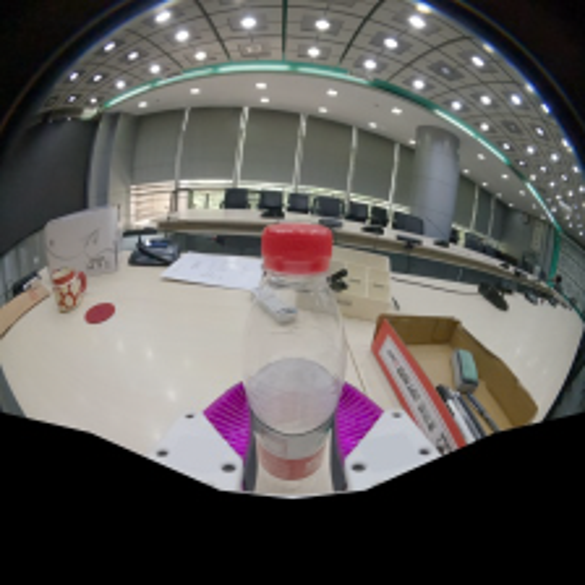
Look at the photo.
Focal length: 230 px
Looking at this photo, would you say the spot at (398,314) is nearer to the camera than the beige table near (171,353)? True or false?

false

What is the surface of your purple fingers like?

They have a ridged texture with fine lines.

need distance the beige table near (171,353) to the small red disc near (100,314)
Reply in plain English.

About 25 centimetres.

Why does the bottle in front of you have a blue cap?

The bottle's cap is actually red, not blue.

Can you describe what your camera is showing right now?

I'm looking across a pale table in a large meeting room, with a clear plastic bottle between my purple gripper fingers. A patterned mug, some papers and an open cardboard box are also on the table. Behind them are a long row of desks with dark chairs, covered windows and a ceiling full of lights.

